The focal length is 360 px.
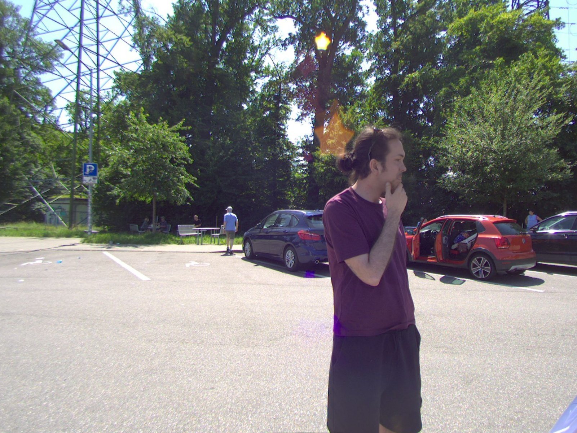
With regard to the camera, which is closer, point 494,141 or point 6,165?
point 494,141

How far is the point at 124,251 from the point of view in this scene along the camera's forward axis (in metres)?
13.7

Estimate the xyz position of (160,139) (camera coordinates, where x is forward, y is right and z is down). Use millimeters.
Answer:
(18296, -6413, -3711)

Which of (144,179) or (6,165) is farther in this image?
(6,165)

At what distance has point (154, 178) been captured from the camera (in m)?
18.2

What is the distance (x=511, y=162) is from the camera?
15.5 m

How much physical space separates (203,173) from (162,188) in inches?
345

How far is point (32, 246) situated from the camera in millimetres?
15375

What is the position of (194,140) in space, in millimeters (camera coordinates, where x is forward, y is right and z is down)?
(26624, -6844, -5372)

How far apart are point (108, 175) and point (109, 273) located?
2438cm

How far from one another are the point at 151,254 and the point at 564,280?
12.0m

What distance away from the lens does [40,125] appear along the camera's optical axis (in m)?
52.3

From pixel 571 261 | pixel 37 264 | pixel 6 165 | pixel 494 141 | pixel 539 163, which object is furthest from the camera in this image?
pixel 6 165

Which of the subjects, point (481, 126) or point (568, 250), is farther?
point (481, 126)

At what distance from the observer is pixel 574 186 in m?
19.9

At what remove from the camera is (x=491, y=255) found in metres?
7.88

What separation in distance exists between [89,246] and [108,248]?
1175mm

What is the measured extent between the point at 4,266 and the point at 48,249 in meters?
4.64

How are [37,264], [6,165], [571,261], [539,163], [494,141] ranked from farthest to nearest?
[6,165] → [494,141] → [539,163] → [37,264] → [571,261]

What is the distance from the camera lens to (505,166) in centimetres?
1663

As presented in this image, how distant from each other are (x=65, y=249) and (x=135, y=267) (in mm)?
6445

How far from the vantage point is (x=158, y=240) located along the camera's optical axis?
1685cm

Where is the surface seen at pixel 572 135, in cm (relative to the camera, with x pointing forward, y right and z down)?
(2187, 1809, -498)
